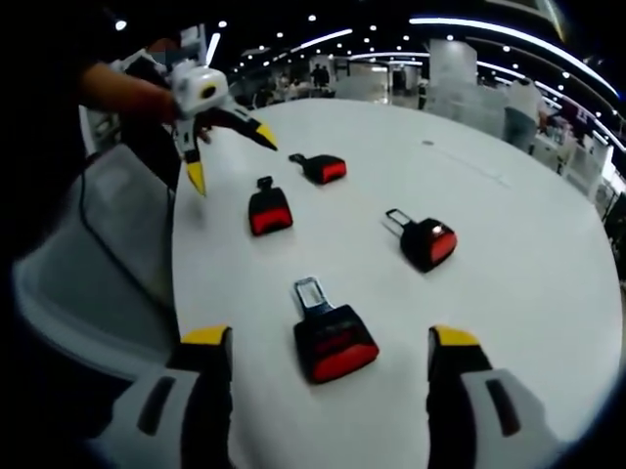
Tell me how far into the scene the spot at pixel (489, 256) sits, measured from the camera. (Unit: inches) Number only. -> 7.2
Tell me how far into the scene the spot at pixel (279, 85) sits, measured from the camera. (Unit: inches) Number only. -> 177.8
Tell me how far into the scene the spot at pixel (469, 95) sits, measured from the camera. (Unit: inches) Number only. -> 28.8
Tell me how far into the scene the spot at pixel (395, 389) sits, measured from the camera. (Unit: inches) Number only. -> 4.4
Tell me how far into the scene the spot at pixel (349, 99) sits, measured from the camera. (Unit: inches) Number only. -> 61.0
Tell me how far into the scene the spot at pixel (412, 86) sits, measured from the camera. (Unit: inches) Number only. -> 152.2
